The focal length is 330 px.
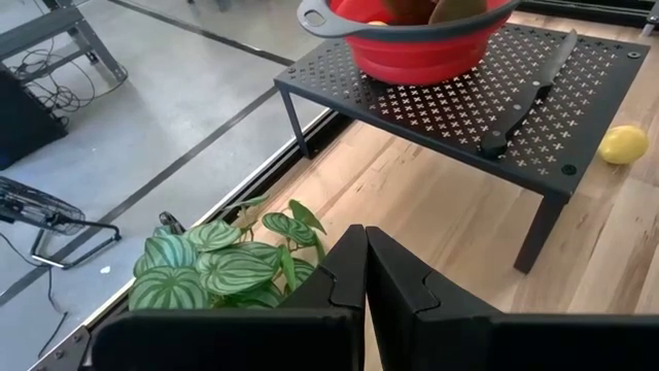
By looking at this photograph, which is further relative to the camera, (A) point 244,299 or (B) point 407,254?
(A) point 244,299

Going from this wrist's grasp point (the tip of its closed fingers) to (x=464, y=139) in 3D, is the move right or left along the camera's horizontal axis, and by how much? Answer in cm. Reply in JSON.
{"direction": "right", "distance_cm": 10.3}

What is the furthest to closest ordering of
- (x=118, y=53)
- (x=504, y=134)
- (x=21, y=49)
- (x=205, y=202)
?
(x=118, y=53), (x=21, y=49), (x=205, y=202), (x=504, y=134)

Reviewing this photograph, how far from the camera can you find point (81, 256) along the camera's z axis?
5.144 ft

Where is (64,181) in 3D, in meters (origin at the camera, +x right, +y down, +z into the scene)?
(-1.603, -0.038, 1.980)

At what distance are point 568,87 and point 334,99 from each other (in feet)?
0.724

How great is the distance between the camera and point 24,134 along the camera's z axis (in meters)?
2.174

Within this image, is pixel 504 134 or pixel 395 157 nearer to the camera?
pixel 504 134

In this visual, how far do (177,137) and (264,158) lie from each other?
2.206 ft

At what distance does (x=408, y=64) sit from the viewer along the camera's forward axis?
0.299m

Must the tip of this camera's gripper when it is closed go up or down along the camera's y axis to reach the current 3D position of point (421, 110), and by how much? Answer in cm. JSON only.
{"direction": "up", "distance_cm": 9.2}

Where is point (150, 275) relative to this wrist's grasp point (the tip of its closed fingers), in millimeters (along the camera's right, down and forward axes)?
(-141, 44, 130)

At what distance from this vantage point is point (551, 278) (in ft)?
1.082

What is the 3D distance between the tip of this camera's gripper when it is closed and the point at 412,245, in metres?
0.284

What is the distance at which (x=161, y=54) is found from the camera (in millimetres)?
2864

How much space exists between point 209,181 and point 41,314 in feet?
2.937

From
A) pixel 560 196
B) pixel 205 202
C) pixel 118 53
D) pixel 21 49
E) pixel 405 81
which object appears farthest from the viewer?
pixel 118 53

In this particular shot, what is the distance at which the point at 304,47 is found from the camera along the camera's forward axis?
8.196ft

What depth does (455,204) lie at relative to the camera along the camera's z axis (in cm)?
40.2

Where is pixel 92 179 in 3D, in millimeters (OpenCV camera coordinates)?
(-1411, -49, 1949)

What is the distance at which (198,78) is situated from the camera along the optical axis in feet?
8.157

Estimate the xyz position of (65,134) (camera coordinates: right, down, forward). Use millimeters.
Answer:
(-1874, -378, 2324)

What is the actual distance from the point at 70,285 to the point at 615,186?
1908mm

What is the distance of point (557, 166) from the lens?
251 millimetres

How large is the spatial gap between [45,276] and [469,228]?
1.924 meters

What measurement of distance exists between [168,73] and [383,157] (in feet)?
8.862

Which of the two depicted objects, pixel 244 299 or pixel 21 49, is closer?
pixel 244 299
